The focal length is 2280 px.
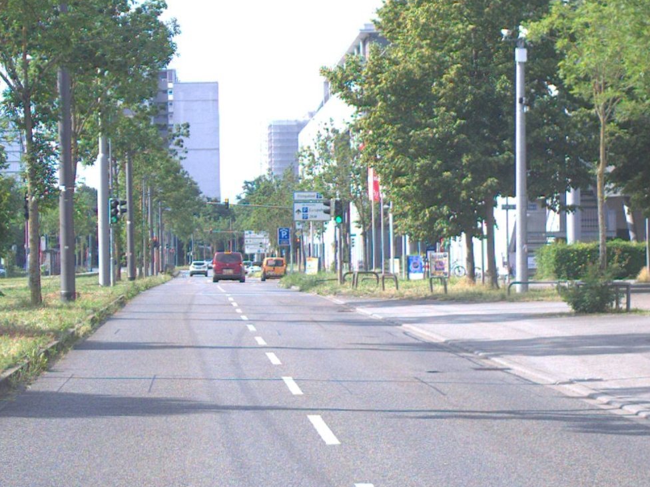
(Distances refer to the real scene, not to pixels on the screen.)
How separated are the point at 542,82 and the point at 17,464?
48.3 meters

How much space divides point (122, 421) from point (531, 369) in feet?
34.3

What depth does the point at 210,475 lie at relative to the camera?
1504 centimetres

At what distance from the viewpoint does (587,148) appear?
6504cm

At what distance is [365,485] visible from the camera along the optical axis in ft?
48.0

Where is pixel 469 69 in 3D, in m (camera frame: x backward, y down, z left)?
(-64.24, -4.83, -4.04)

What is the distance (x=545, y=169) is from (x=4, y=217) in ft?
101

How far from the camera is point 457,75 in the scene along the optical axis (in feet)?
214

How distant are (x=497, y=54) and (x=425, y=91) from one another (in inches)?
92.2

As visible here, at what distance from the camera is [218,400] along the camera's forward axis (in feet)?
73.3

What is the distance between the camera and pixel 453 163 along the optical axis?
6438cm

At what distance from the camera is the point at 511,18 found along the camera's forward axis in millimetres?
63948

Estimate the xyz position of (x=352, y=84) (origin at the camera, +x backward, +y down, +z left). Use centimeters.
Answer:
(-6578, -455, -78)

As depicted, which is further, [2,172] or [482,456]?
[2,172]

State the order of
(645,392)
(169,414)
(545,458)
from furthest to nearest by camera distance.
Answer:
(645,392), (169,414), (545,458)

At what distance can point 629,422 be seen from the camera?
67.9ft

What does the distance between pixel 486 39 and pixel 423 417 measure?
45.0 m

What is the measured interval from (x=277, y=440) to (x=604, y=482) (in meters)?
3.43

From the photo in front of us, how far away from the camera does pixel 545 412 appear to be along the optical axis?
21.4 metres

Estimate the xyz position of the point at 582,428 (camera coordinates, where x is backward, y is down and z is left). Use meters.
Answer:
(-19.76, 1.58, -2.22)

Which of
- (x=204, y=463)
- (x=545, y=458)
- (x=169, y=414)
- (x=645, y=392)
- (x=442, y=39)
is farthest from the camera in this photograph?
(x=442, y=39)

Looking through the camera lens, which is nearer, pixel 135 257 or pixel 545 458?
pixel 545 458

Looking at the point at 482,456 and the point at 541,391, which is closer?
the point at 482,456
